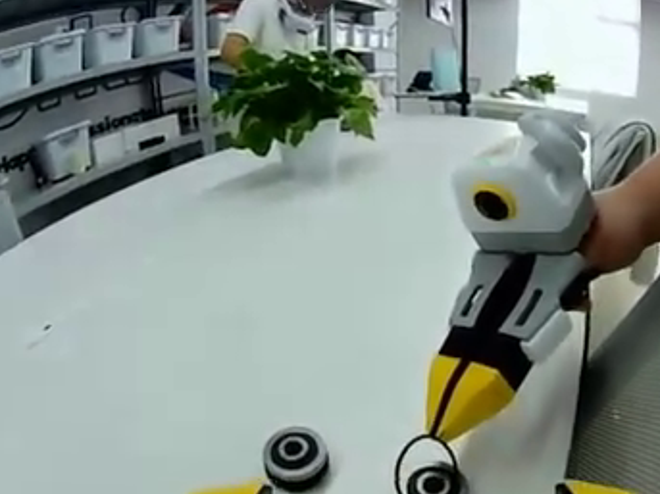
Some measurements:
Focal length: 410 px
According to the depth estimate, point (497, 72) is 15.6 feet from the camera.
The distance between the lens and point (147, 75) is 8.5 feet.
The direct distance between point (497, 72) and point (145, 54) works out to 14.5 feet.
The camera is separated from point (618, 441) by 0.7 feet.
